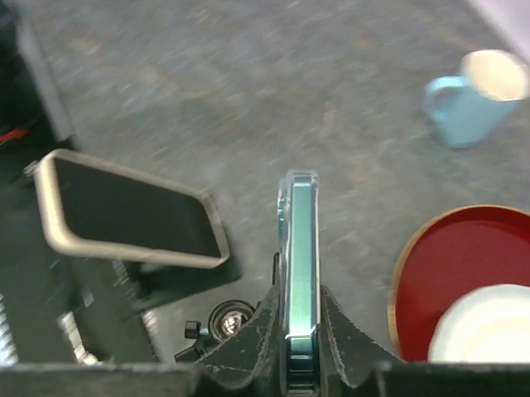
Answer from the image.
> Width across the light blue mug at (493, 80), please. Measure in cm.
roughly 8.3 cm
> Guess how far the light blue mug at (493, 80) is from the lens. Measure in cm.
roughly 49.0 cm
